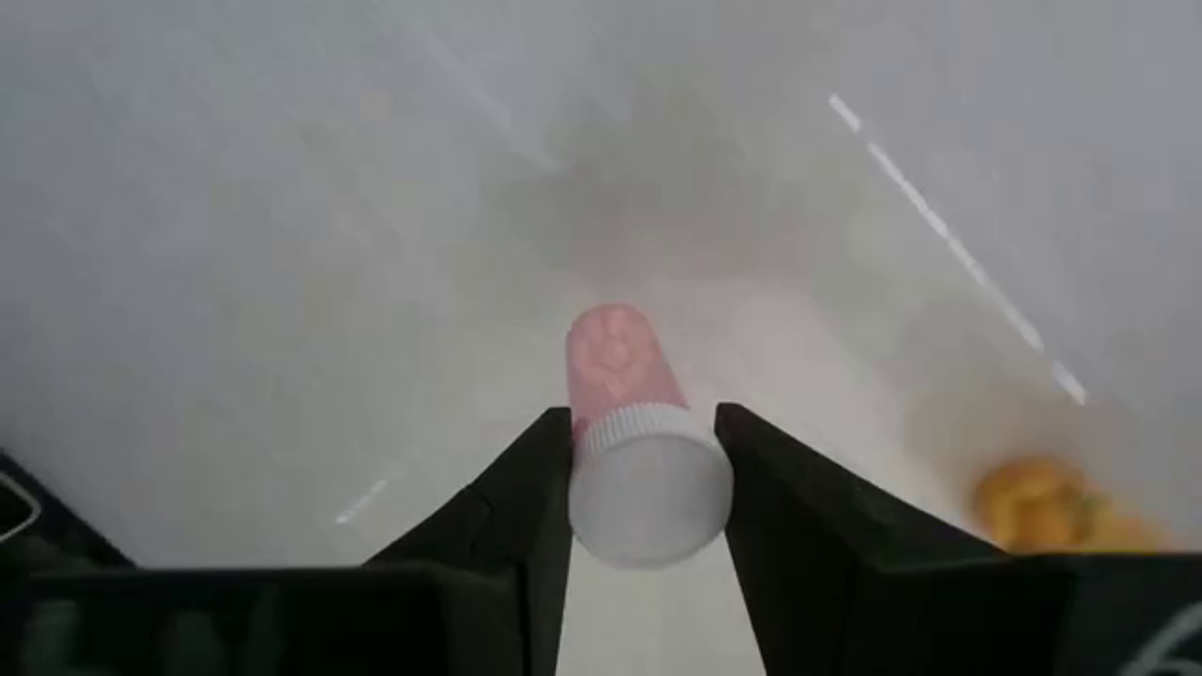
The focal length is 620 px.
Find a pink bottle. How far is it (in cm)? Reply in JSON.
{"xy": [630, 432], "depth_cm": 8.7}
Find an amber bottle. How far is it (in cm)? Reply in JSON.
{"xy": [1037, 506], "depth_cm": 18.3}
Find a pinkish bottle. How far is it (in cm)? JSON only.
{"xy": [620, 387], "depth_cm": 10.9}
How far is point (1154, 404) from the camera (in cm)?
18.1
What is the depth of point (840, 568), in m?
0.07
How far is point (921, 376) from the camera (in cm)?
18.6
